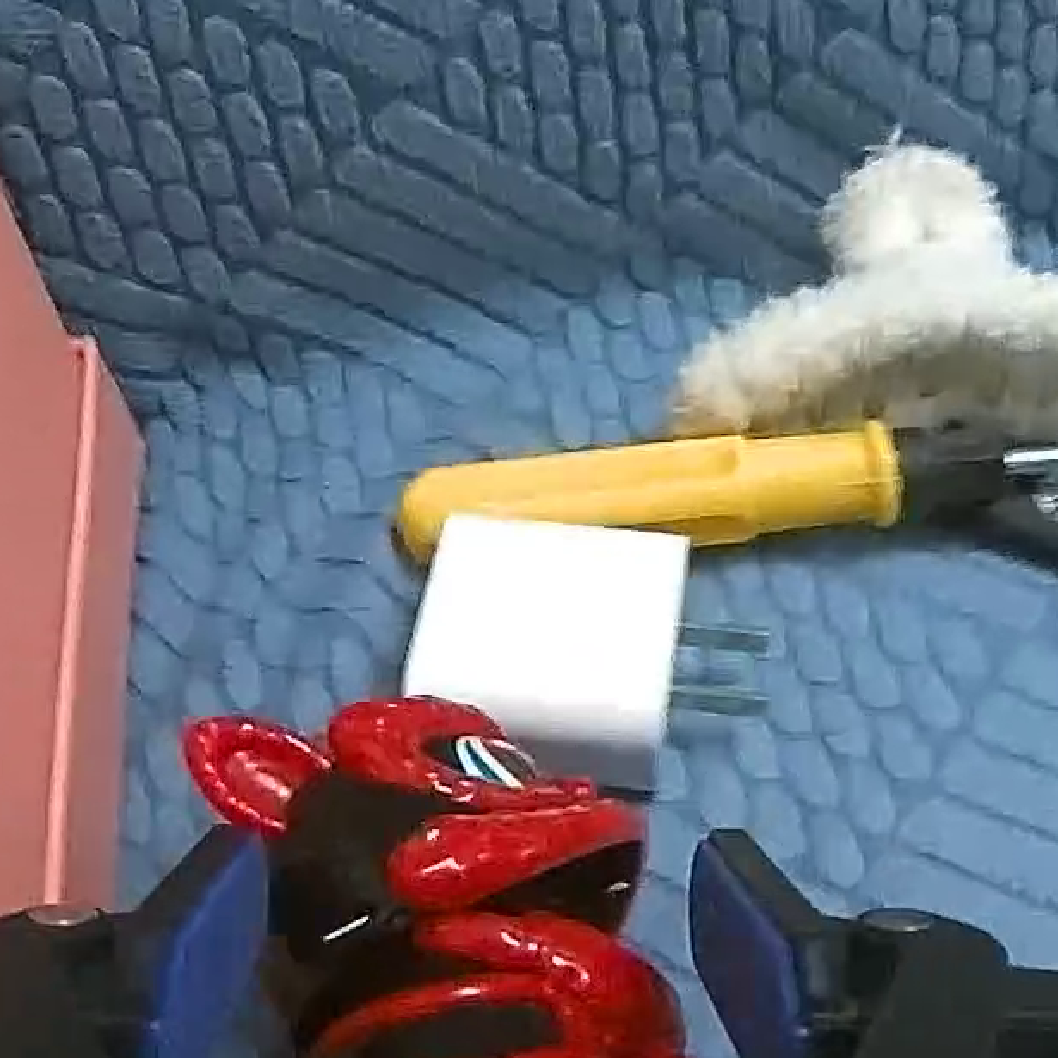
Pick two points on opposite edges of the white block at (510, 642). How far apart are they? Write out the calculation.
True size ≈ 4.2 cm
Edges: (415, 629), (672, 665)
Size in the image = sqrt((672 - 415)^2 + (665 - 629)^2) = 260 px
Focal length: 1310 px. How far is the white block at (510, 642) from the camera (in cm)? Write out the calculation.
Depth = focal length * true size / size in the image = 1310 * 4.2 / 260 = 21.2 cm
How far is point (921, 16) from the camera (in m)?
0.230
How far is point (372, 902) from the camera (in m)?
0.147
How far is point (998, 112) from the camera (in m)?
0.248
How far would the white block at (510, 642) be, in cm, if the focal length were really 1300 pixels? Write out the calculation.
Depth = focal length * true size / size in the image = 1300 * 4.2 / 260 = 21.0 cm
